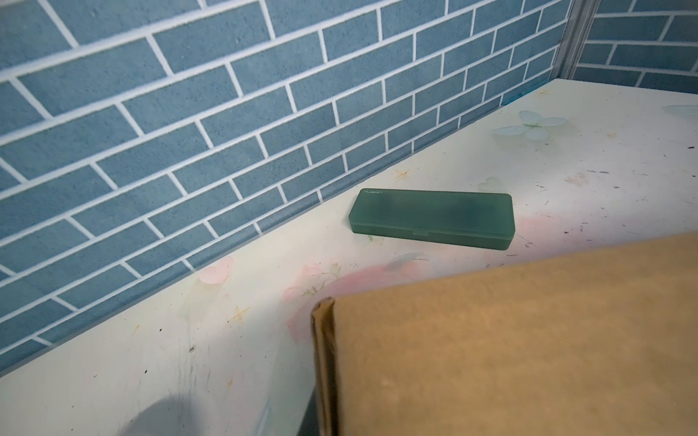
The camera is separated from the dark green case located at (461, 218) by 29.7 cm.
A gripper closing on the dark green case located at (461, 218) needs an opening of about 7.0 cm.
